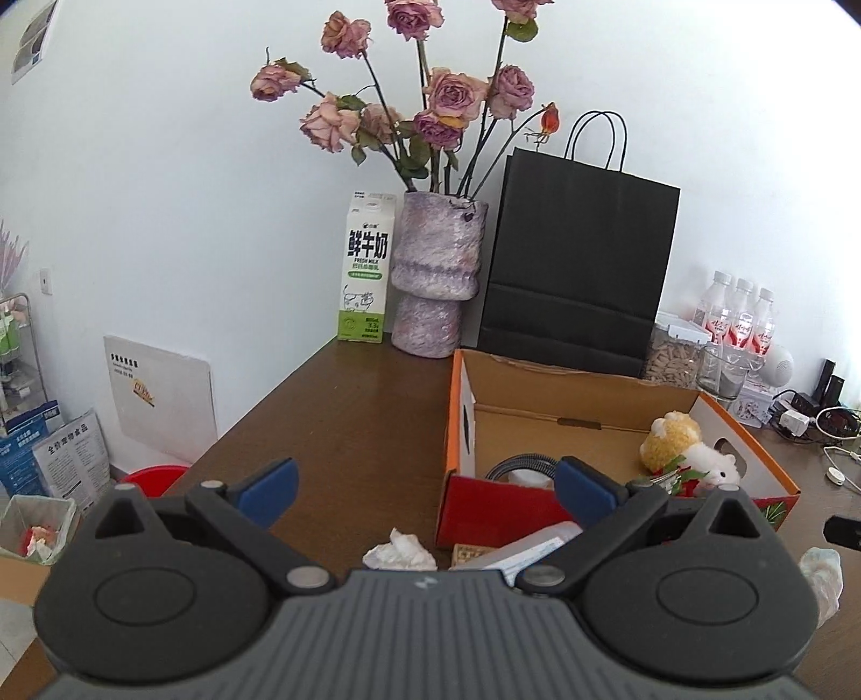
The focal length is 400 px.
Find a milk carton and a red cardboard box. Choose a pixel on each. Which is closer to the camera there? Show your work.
Milk carton: at (363, 280), depth: about 60.0 cm
Red cardboard box: at (509, 407), depth: about 46.7 cm
Comparison: 46.7 < 60.0
Closer to the camera: red cardboard box
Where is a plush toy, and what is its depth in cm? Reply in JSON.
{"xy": [674, 433], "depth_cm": 35.0}
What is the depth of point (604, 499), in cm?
10.1
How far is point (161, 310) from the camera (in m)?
0.804
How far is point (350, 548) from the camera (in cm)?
25.5
